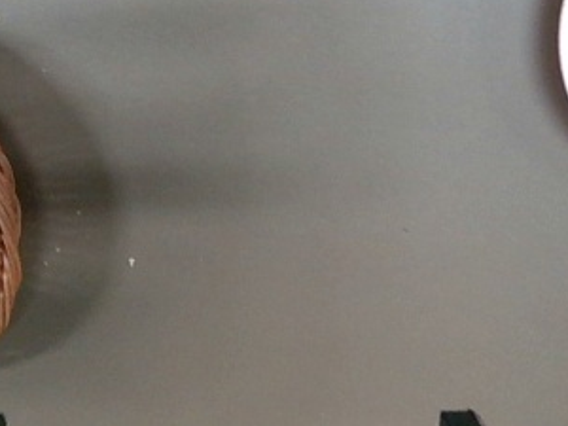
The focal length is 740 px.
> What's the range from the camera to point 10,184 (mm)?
around 461 millimeters
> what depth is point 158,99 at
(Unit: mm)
around 453 millimeters
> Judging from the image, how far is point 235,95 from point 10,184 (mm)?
around 154 millimeters
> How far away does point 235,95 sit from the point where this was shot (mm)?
around 447 millimeters
